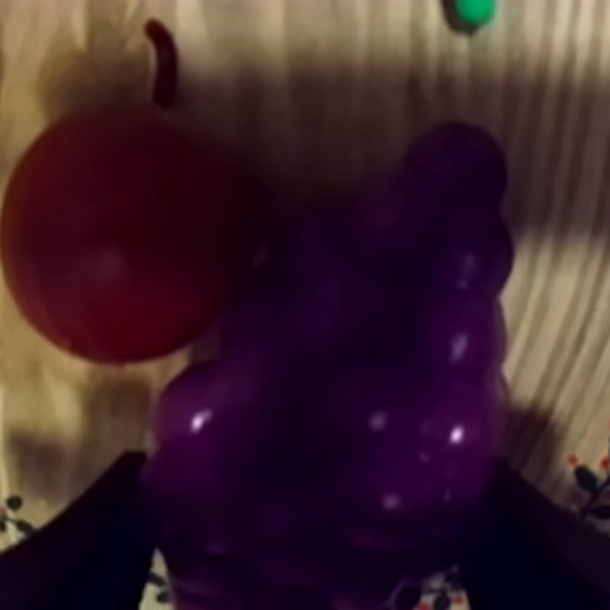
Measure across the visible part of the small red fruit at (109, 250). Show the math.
Real size ≈ 4.7 cm
Edge pixels: (43, 336), (196, 138)
Apparent size = √((196 − 43)² + (336 − 138)²) = 250 px
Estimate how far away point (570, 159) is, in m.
0.123
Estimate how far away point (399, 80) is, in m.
0.125
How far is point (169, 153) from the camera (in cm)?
10.6
